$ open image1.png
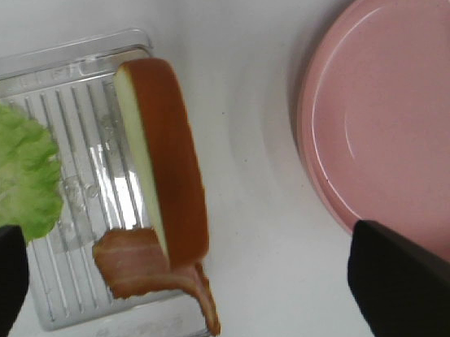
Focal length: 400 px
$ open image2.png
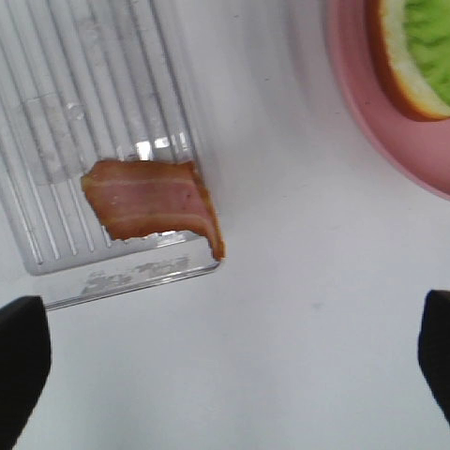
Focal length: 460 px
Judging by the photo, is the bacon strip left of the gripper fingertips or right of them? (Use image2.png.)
left
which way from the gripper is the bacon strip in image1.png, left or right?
left
